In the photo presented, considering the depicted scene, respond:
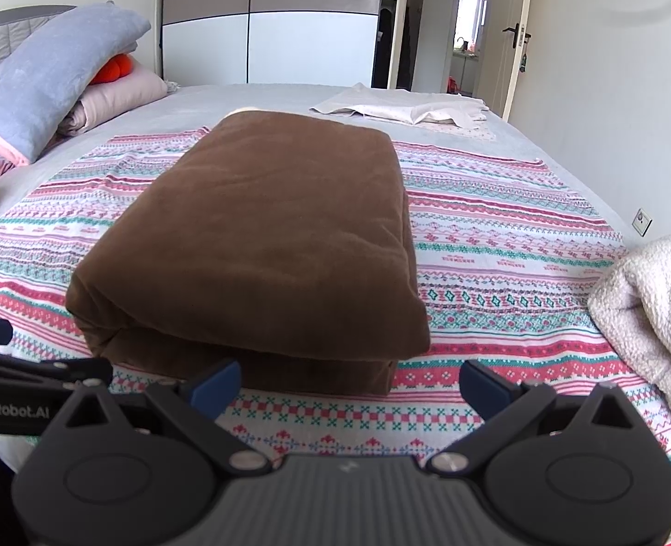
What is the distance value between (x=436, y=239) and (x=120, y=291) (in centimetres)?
33.9

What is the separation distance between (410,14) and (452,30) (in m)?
0.511

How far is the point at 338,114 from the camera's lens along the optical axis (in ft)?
2.943

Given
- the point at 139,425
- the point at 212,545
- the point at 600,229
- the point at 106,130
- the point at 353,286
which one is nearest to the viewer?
the point at 212,545

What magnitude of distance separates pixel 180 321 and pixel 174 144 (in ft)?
2.084

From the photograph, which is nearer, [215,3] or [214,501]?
[214,501]

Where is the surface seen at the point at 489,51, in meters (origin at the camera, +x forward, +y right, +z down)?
(1.984, 1.131, -1.683)

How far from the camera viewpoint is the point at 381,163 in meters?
0.314

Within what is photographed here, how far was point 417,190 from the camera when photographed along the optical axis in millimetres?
510

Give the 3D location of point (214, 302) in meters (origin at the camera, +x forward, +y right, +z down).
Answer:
(0.199, -0.074, 0.018)

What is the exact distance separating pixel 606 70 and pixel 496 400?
1742mm

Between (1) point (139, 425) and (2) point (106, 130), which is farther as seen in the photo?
(2) point (106, 130)

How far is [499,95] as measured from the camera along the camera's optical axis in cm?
189.1

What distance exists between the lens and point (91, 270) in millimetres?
209

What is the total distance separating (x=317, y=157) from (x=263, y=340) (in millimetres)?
198

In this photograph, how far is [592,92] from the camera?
43.50 inches

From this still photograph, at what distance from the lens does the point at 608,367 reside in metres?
0.244

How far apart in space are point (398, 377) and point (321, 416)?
0.222ft

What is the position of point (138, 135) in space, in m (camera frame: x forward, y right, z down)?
(0.767, -0.539, -0.376)

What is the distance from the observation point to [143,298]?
20.4 cm

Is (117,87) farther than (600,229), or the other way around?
(117,87)

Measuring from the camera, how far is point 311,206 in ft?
0.865

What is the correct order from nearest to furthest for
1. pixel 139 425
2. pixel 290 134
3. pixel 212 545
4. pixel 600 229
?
1. pixel 212 545
2. pixel 139 425
3. pixel 290 134
4. pixel 600 229
